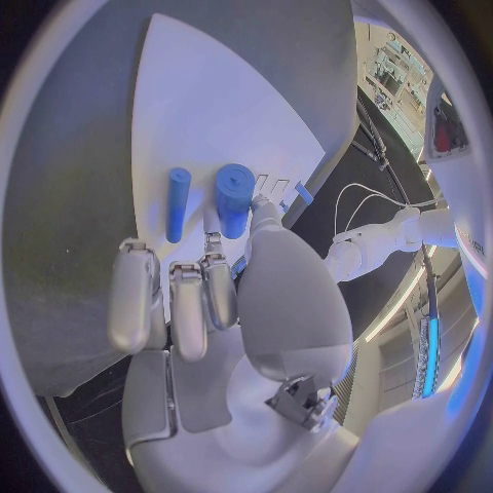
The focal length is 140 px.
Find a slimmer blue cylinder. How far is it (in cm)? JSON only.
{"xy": [177, 202], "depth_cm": 8.2}
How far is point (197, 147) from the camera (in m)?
0.08
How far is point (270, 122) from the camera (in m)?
0.11
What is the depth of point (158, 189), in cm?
8.1
